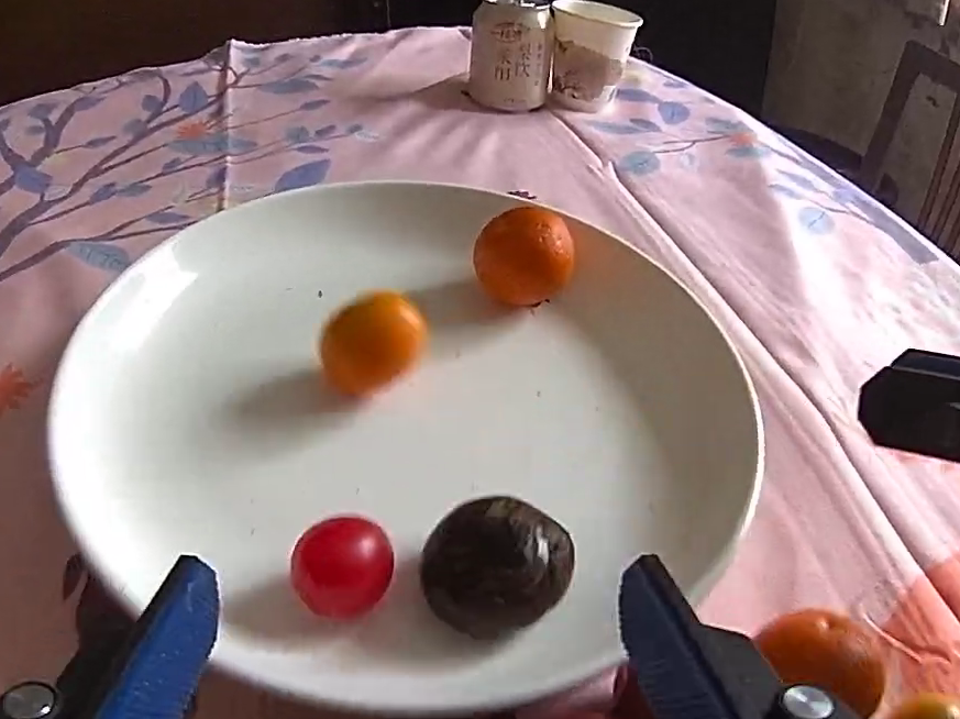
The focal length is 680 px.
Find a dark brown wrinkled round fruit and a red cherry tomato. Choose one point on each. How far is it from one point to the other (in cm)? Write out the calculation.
Dark brown wrinkled round fruit: pixel (496, 566), depth: about 18.0 cm
Red cherry tomato: pixel (342, 564), depth: about 18.0 cm
Offset across the image: about 4.2 cm
Depth offset = 18.0 - 18.0 = 0.0 cm
Distance = sqrt(offset across the image^2 + depth offset^2) = sqrt(4.2^2 + 0.0^2) = 4.2 cm
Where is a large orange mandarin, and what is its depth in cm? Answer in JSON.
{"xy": [523, 256], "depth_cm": 28.1}
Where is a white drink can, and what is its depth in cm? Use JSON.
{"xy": [512, 51], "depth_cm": 46.5}
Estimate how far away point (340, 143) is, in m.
0.44
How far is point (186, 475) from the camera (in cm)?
22.8
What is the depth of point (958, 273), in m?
0.36
